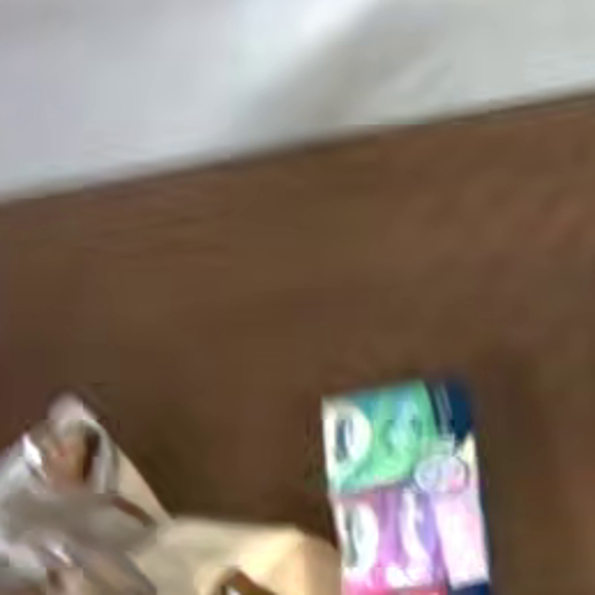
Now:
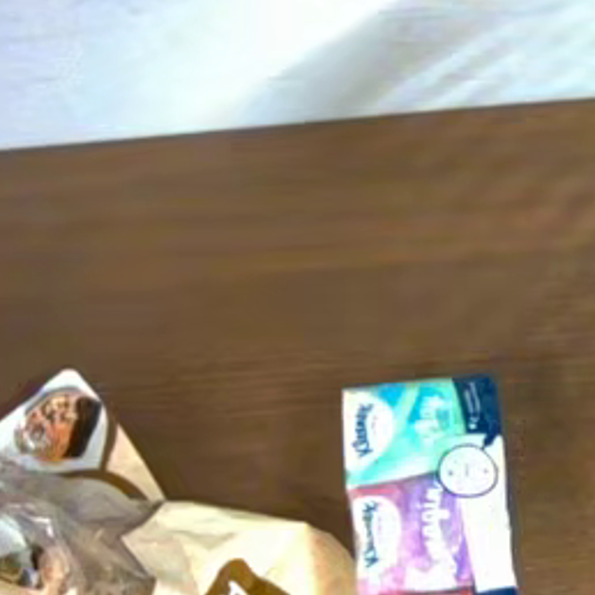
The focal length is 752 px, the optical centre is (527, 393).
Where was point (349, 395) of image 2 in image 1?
[329, 407]
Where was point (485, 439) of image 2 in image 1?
[456, 442]
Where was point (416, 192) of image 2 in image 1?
[392, 203]
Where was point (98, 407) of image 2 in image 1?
[101, 438]
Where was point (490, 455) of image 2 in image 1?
[461, 458]
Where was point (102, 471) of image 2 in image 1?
[108, 496]
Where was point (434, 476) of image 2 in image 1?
[409, 480]
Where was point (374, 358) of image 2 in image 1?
[357, 365]
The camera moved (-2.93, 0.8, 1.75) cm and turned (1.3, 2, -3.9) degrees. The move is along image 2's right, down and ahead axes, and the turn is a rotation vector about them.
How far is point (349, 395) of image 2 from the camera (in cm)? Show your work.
Same point in image 1: (329, 407)
Lens distortion: small
With the camera's turn undone = (329, 407) rotated by (-1.3, -2, 3.9) degrees = (299, 410)
Parallax in x = 299 - 349 = -50 px
Pixels from centre = 299 - 527 = -228 px
Depth = (focal length · move right - pixels from centre · move ahead) / parallax = (752 · (-2.93) - (-228) · 1.75) / (-50) = (-2203.36 - (-399)) / (-50) = -1804.36 / (-50) = 36.1 cm
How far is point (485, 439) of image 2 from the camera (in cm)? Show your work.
Same point in image 1: (456, 442)
Lens distortion: small
With the camera's turn undone = (456, 442) rotated by (-1.3, -2, 3.9) degrees = (426, 454)
Parallax in x = 426 - 485 = -59 px
Pixels from centre = 426 - 527 = -101 px
Depth = (focal length · move right - pixels from centre · move ahead) / parallax = (752 · (-2.93) - (-101) · 1.75) / (-59) = (-2203.36 - (-176.75)) / (-59) = -2026.61 / (-59) = 34.3 cm
